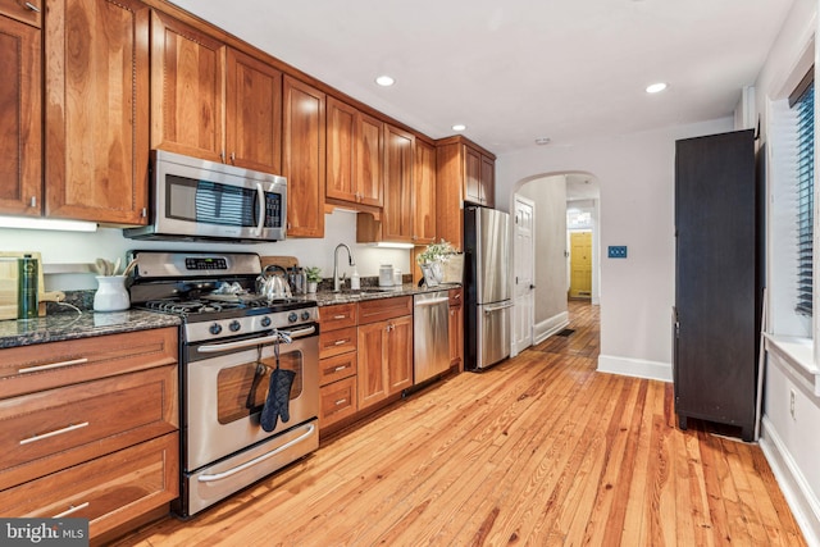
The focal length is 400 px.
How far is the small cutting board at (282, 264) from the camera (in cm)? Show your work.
Edges: (260, 263), (299, 263)
Physical size ~ 29.2 cm
Size in pixels = 299 - 260 = 39 px
Distance from the camera = focal length * physical size / size in pixels = 400 * 29.2 / 39 = 299.5 cm
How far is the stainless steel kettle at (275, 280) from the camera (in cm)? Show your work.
Edges: (274, 264), (274, 300)
Physical size ~ 23.8 cm
Size in pixels = 300 - 264 = 36 px
Distance from the camera = focal length * physical size / size in pixels = 400 * 23.8 / 36 = 264.4 cm
